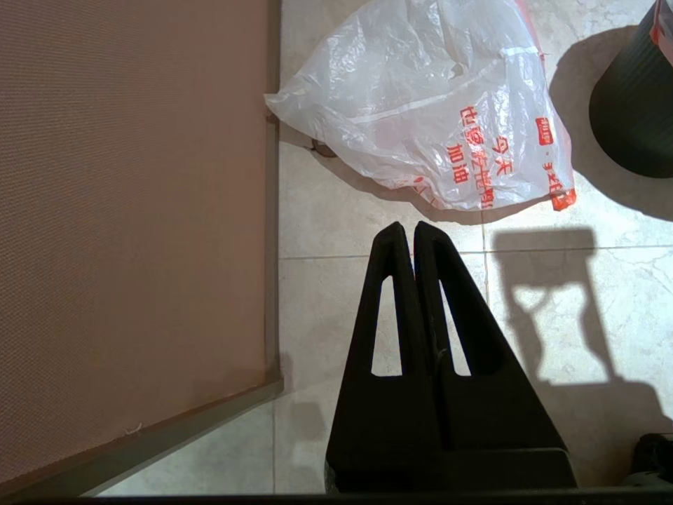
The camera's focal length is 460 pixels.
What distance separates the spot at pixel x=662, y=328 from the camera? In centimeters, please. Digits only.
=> 61.0
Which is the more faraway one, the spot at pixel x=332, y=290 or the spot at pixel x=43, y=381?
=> spot at pixel x=332, y=290
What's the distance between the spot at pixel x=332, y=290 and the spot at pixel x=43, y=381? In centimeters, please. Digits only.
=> 42.8
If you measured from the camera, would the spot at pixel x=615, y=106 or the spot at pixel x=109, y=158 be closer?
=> spot at pixel x=109, y=158
